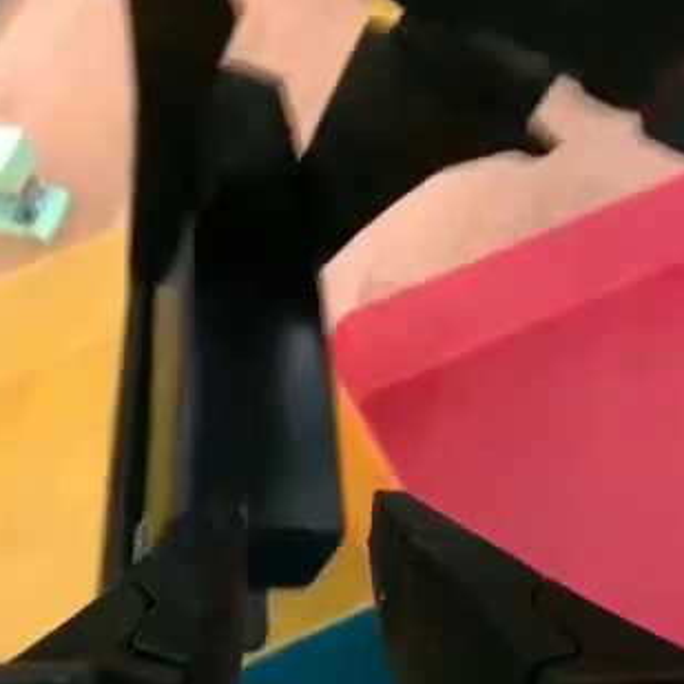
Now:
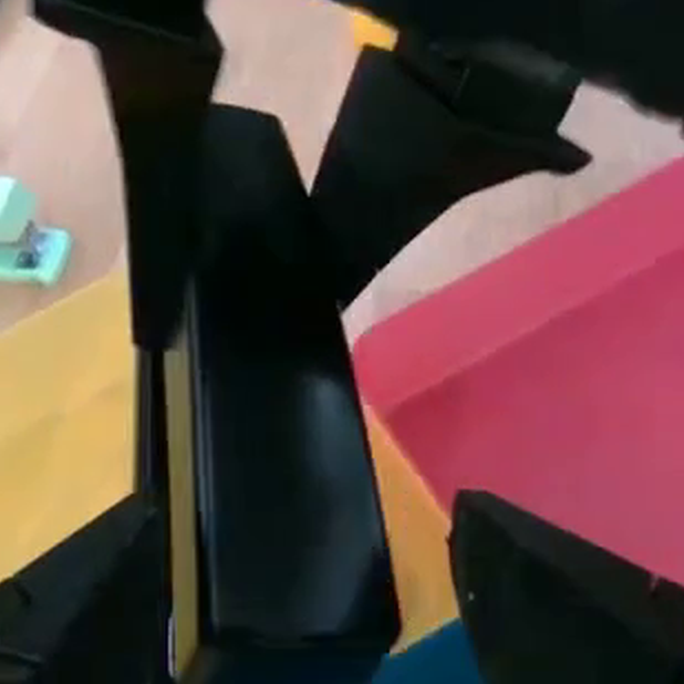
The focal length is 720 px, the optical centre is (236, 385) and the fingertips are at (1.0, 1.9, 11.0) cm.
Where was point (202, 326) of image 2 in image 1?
[197, 267]
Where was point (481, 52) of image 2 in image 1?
[474, 37]
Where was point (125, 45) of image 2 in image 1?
out of view
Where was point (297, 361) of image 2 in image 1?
[279, 304]
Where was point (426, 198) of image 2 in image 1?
[408, 168]
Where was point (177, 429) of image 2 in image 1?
[164, 365]
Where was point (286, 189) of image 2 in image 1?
[281, 152]
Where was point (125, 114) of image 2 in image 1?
[149, 65]
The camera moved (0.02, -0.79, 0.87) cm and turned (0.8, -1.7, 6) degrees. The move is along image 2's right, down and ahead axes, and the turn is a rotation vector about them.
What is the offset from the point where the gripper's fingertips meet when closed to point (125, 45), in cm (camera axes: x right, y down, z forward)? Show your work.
In image 1: out of view, so can't triangulate
Depth ≈ 10.3 cm
Right of the camera = (x - centre x) · depth / focal length = (125 - 236) · 10.3 / 720 = -1.6 cm
Down from the camera = (y - centre y) · depth / focal length = (45 - 385) · 10.3 / 720 = -4.9 cm
Offset = (right, down, depth) - fingertips = (-1.6, -4.9, 10.3) - (1.0, 1.9, 11.0) = (-2.6, -6.8, -0.7) cm
Would closing now pinch that exact spot? no
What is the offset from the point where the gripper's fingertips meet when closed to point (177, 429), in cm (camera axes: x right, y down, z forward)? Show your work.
In image 1: (164, 365)
Lens distortion: small
With the camera's turn undone = (164, 365) rotated by (-0.8, 1.7, -6) degrees = (184, 382)
Parallax in y = 382 - 429 = -47 px
Pixels from centre = 382 - 385 = -3 px
Depth = (focal length · move down - pixels from centre · move ahead) / parallax = (720 · (-0.79) - (-3) · 0.87) / (-47) = (-568.8 - (-2.61)) / (-47) = -566.19 / (-47) = 12.0 cm
Right of the camera = (x - centre x) · depth / focal length = (177 - 236) · 12.0 / 720 = -1.0 cm
Down from the camera = (y - centre y) · depth / focal length = (429 - 385) · 12.0 / 720 = 0.7 cm
Offset = (right, down, depth) - fingertips = (-1.0, 0.7, 12.0) - (1.0, 1.9, 11.0) = (-2.0, -1.2, 1.0) cm
Would closing now pinch that exact spot? maybe
